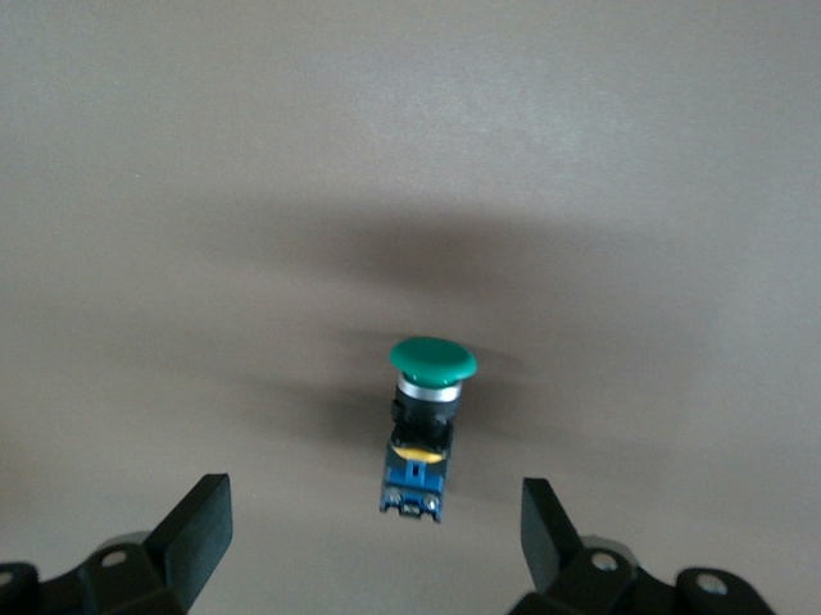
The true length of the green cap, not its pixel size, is four centimetres.
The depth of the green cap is twenty-one centimetres.
